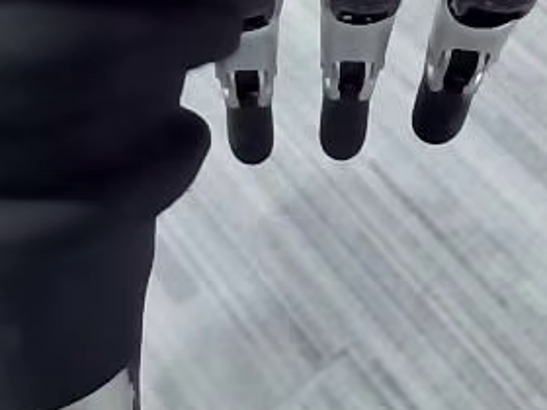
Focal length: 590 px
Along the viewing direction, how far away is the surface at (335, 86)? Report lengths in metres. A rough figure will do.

Around 0.20 m

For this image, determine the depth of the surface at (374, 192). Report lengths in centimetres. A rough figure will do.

Around 65 cm

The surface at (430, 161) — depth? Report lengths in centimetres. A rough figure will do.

Around 67 cm

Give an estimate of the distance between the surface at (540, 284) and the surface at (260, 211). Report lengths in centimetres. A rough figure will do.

Around 30 cm

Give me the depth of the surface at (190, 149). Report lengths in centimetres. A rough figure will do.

Around 7 cm

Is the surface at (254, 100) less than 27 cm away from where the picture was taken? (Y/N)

Y

